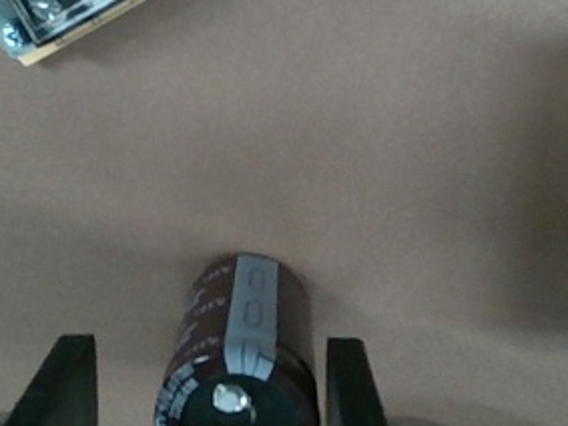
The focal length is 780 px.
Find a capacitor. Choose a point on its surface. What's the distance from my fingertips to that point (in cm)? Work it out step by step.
Where the fingertips would meet: pixel (208, 407), depth ≈ 16.4 cm
Capacitor: pixel (235, 420), depth ≈ 13.5 cm
Forward = object depth − fingertip depth = 13.5 − 16.4 = -2.9 cm
Right of the fingertips ≈ 0.7 cm
Down from the fingertips ≈ -0.9 cm
Distance = √(forward² + right² + down²) = √((-2.9)² + 0.7² + (-0.9)²) = 3.1 cm
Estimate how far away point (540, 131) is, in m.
0.17
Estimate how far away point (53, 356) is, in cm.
14.9
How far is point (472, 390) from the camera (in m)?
0.18
